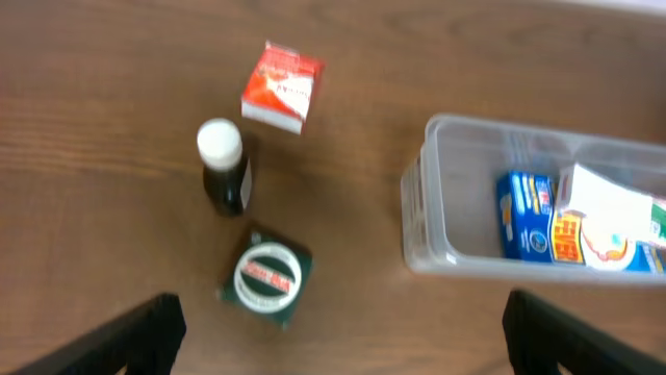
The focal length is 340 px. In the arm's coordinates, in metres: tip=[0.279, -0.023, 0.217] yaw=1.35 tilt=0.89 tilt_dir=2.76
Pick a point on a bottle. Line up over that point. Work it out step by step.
Bottle: pixel (227, 173)
Spot straight below the gripper: (284, 326)
Offset right in the picture: about -0.054 m
Offset up in the picture: about 0.104 m
Picture right, in the arm's axes = (cos(yaw), sin(yaw)) = (cos(1.35), sin(1.35)) = (0.219, 0.976)
Picture up, in the arm's axes = (-sin(yaw), cos(yaw)) = (-0.976, 0.219)
Move = offset right * picture right + offset up * picture up = -0.054 * (0.219, 0.976) + 0.104 * (-0.976, 0.219) = (-0.113, -0.030) m
Goal = tip + move = (0.279, -0.023) + (-0.113, -0.030) = (0.166, -0.053) m
Distance to move = sqrt((-0.113)^2 + (-0.030)^2) = 0.117 m
Lined up already (within 0.02 m)? 0.117 >= 0.02, so no
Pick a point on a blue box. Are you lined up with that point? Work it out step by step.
Blue box: pixel (546, 238)
Spot straight below the gripper: (284, 326)
Offset right in the picture: about 0.259 m
Offset up in the picture: about 0.086 m
Picture right, in the arm's axes = (cos(yaw), sin(yaw)) = (cos(1.35), sin(1.35)) = (0.219, 0.976)
Picture up, in the arm's axes = (-sin(yaw), cos(yaw)) = (-0.976, 0.219)
Move = offset right * picture right + offset up * picture up = 0.259 * (0.219, 0.976) + 0.086 * (-0.976, 0.219) = (-0.027, 0.272) m
Goal = tip + move = (0.279, -0.023) + (-0.027, 0.272) = (0.252, 0.249) m
Distance to move = sqrt((-0.027)^2 + 0.272^2) = 0.273 m
Lined up (within 0.02 m)? 0.273 >= 0.02, so no
